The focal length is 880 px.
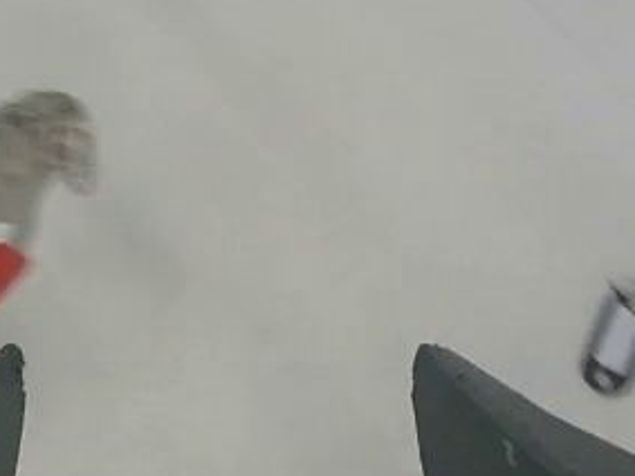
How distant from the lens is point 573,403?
1.264 feet

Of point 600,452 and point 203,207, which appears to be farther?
point 203,207

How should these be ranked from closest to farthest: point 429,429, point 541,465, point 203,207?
point 541,465, point 429,429, point 203,207

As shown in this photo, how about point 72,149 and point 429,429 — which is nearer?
point 429,429

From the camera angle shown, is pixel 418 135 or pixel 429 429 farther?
pixel 418 135

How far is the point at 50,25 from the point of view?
1.526 feet

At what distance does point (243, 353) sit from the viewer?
0.39m

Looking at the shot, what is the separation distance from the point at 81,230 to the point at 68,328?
0.165ft

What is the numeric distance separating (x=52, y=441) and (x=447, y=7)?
0.29 metres

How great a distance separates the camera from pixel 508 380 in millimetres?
389

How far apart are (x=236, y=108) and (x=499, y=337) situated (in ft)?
0.56

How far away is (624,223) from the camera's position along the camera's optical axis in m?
0.42

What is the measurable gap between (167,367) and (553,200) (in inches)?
7.69

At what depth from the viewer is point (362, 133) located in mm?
438

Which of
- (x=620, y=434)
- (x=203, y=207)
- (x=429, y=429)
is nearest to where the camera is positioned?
(x=429, y=429)

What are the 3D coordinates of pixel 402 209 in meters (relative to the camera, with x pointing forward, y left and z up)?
(0.422, -0.039, 0.013)

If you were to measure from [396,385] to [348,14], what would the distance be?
198 mm

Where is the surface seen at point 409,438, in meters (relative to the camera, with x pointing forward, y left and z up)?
(0.379, -0.039, -0.086)

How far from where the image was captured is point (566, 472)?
0.306 ft

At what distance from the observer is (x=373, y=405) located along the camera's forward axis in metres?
0.39

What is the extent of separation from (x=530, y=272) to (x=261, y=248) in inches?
4.86

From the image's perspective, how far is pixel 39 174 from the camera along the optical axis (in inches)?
10.11

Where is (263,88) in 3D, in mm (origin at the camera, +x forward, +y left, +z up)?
(448, 28, 76)
